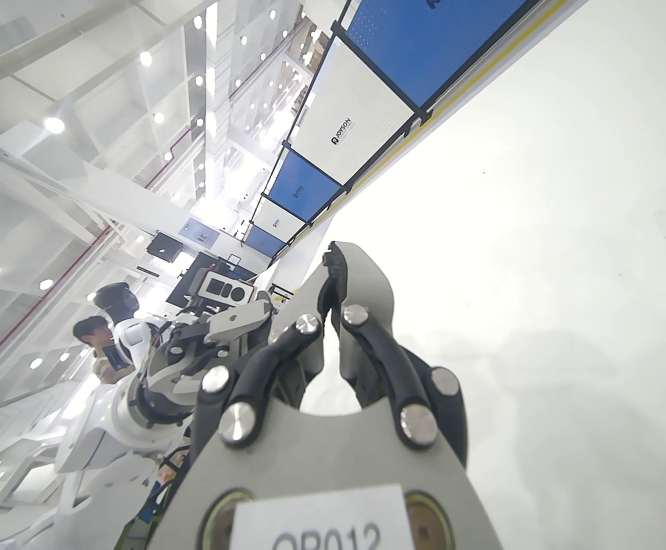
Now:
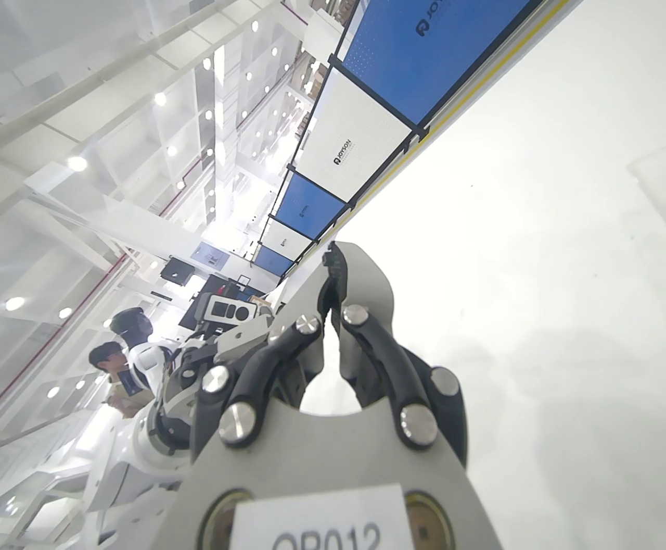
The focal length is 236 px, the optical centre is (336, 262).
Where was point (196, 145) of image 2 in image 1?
[186, 113]
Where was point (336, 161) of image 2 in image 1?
[334, 141]
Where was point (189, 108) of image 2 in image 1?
[178, 71]
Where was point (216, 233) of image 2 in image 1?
[205, 210]
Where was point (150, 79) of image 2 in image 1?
[134, 35]
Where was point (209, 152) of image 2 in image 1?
[199, 122]
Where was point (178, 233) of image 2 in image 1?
[165, 207]
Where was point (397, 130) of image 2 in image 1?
[399, 111]
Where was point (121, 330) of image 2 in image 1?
[105, 305]
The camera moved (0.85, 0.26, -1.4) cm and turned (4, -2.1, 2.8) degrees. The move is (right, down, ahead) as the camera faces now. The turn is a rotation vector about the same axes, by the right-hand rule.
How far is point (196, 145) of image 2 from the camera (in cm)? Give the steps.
Same point in image 1: (186, 113)
Lens distortion: small
Corrected for the turn = (186, 113) rotated by (-4, 2.1, -2.8) degrees = (197, 145)
Parallax in x = 197 - 196 = 1 px, too small to triangulate
Depth ≈ 636.1 cm
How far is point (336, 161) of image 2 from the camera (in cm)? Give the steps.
Same point in image 1: (334, 141)
Lens distortion: small
Corrected for the turn = (334, 141) rotated by (-4, 2.1, -2.8) degrees = (337, 161)
Parallax in x = 337 - 336 = 1 px, too small to triangulate
Depth ≈ 296.2 cm
